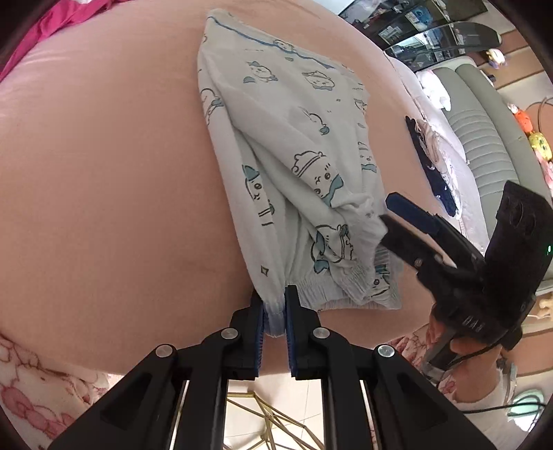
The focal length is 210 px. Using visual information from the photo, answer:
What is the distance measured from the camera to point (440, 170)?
0.33m

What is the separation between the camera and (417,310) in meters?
0.23

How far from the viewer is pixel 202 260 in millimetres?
119

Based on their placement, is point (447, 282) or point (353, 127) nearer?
point (447, 282)

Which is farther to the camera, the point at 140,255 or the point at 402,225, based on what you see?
the point at 402,225

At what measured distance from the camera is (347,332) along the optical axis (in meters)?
0.16

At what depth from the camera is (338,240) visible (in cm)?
14.4

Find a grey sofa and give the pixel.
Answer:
(484, 114)

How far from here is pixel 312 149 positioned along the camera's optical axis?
0.14 meters

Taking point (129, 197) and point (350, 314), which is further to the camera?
point (350, 314)

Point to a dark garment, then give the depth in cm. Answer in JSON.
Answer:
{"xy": [427, 166], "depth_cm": 36.4}

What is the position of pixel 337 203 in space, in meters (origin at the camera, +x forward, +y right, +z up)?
(0.139, 0.043, 0.022)

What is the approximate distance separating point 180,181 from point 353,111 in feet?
0.74

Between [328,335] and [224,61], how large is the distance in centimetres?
24.0

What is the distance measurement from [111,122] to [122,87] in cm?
4.0

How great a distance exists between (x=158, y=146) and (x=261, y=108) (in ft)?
0.26

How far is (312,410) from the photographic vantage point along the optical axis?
2.067 ft

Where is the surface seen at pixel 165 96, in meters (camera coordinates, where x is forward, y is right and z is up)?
(0.125, -0.085, 0.109)

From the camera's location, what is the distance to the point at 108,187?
97mm
